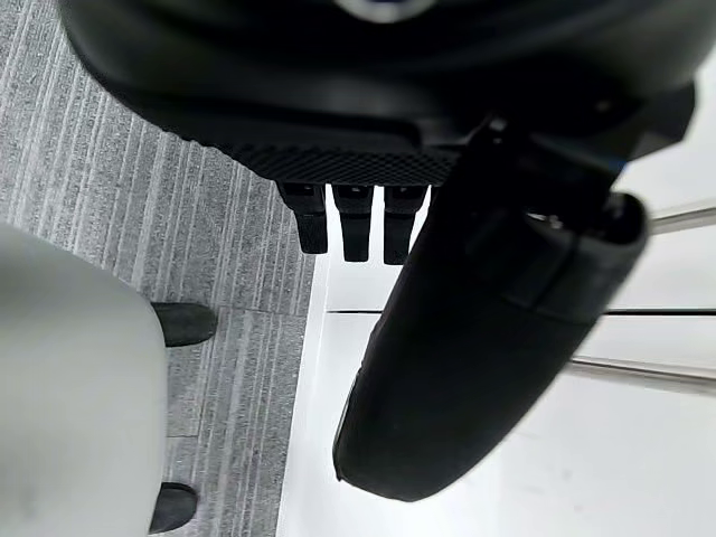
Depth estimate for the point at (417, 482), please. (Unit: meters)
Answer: Maybe 0.066 m.
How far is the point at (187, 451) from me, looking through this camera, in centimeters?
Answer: The depth is 53.0 cm.
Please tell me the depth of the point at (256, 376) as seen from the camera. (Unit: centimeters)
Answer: 58.1 cm or so.
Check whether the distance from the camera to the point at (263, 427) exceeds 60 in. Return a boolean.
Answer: false
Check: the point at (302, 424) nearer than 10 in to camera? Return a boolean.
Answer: false
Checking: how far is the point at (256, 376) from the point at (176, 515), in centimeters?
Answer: Just about 22.8 cm.
